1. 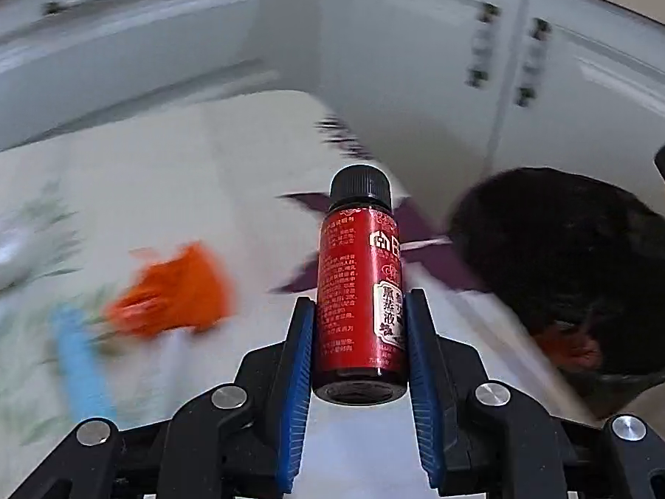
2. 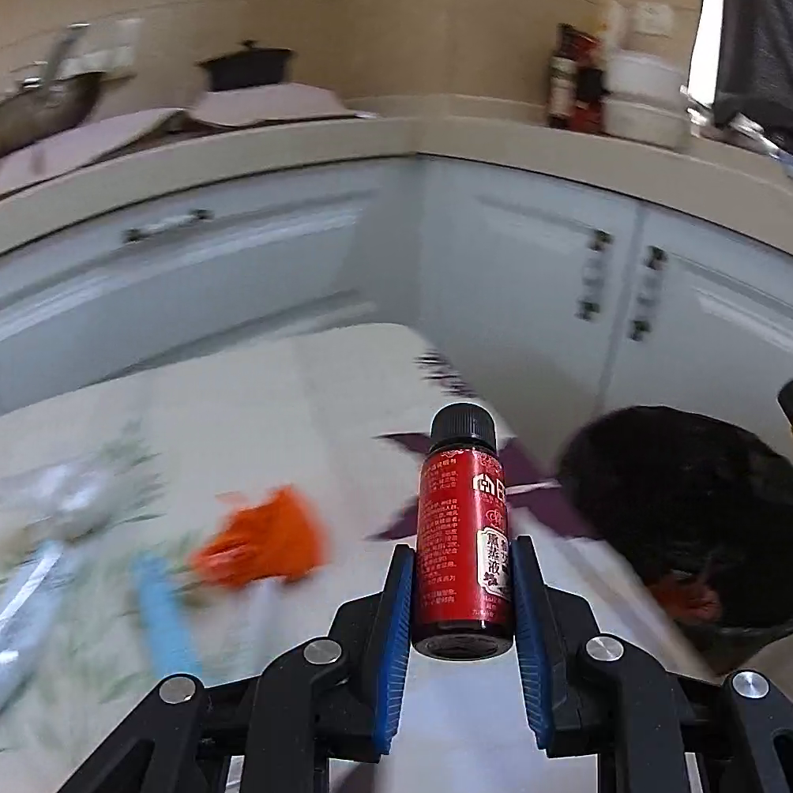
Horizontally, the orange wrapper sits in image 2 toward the left.
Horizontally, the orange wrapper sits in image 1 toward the left.
